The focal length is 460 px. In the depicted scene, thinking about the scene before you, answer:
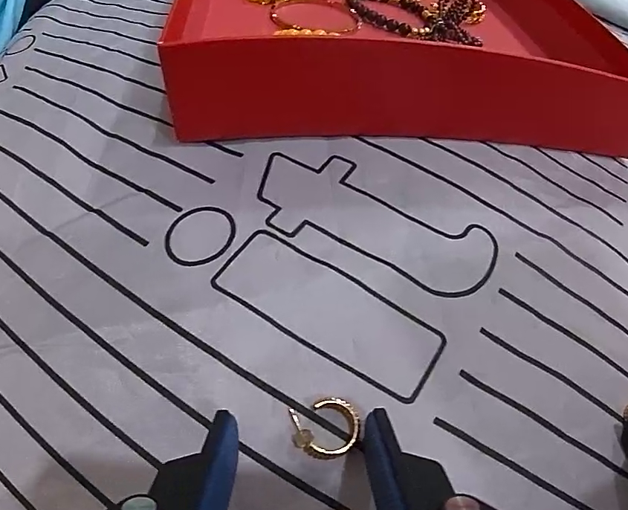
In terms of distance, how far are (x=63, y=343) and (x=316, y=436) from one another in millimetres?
86

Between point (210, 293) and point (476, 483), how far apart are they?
0.102 meters

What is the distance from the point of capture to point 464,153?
0.194m

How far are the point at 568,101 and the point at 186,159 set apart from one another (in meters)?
0.171

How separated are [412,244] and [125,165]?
0.120 meters

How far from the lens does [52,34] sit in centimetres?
25.6

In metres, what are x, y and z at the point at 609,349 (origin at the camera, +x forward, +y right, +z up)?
(0.143, 0.111, -0.032)

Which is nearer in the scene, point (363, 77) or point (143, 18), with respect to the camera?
point (363, 77)

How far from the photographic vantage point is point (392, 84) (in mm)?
171

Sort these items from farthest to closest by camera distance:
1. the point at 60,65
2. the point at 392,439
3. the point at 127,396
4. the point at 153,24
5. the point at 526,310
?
1. the point at 153,24
2. the point at 60,65
3. the point at 526,310
4. the point at 127,396
5. the point at 392,439

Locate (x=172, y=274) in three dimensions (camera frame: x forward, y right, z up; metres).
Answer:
(0.148, -0.048, -0.006)

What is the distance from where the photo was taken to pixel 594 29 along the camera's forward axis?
0.717 ft

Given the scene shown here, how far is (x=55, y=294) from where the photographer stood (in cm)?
14.0

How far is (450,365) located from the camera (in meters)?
0.137

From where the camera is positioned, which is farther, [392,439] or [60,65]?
[60,65]

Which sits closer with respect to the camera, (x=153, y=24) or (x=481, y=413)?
(x=481, y=413)

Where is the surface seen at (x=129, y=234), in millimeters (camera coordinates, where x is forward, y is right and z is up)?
(157, -67, 8)

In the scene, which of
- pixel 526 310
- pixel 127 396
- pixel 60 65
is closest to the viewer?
pixel 127 396

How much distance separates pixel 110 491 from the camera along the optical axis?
106 mm

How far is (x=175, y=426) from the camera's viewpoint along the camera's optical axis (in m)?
0.119

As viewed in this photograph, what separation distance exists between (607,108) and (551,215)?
0.220 ft

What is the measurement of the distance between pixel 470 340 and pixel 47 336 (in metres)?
0.140

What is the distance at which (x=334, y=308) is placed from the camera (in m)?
0.146
